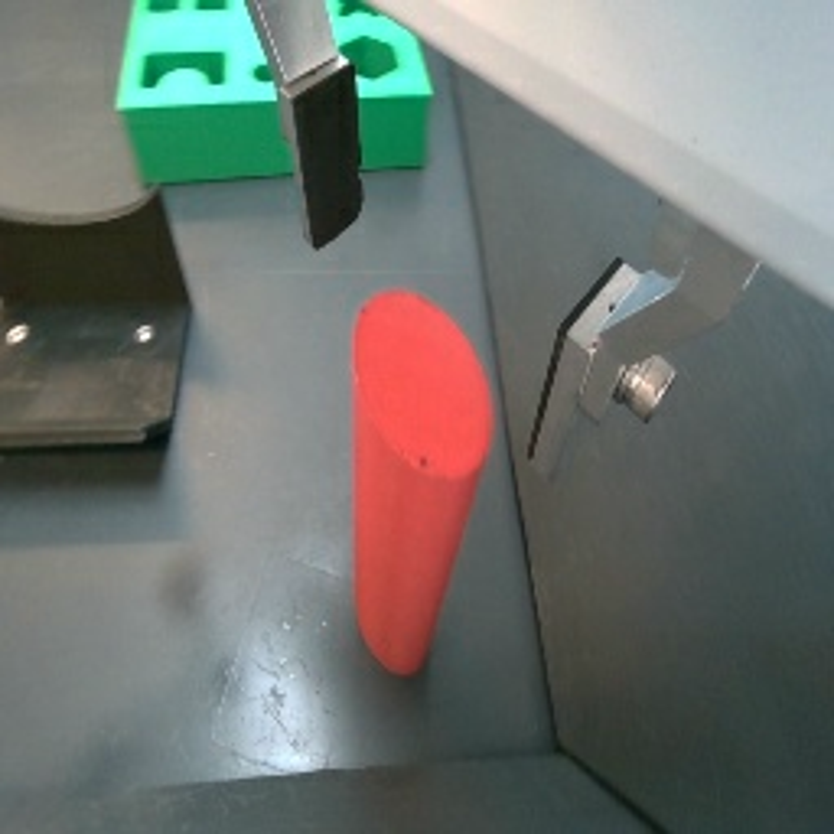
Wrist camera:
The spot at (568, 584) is 25 mm above the work surface.
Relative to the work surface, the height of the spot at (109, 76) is 0 mm.
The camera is 266 mm above the work surface.
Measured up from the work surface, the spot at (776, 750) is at 76 mm.
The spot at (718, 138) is 232 mm above the work surface.
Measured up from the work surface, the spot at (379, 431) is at 151 mm.
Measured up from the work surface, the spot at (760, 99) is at 237 mm.
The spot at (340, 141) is 182 mm above the work surface.
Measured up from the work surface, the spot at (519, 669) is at 0 mm.
